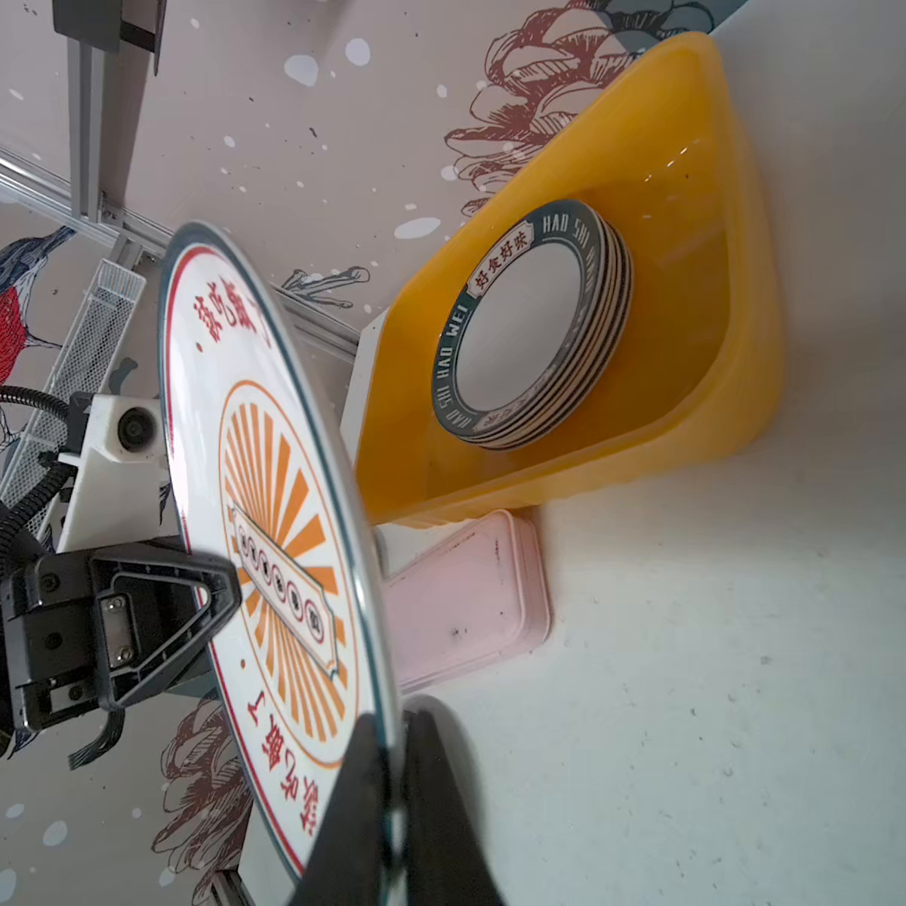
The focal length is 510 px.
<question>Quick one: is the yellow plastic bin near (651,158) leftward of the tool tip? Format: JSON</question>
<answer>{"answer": false}</answer>
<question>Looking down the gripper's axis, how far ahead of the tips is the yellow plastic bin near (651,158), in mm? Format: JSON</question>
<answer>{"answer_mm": 334}</answer>
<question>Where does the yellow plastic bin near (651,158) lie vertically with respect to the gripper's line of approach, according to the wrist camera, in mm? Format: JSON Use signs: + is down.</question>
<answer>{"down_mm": -95}</answer>
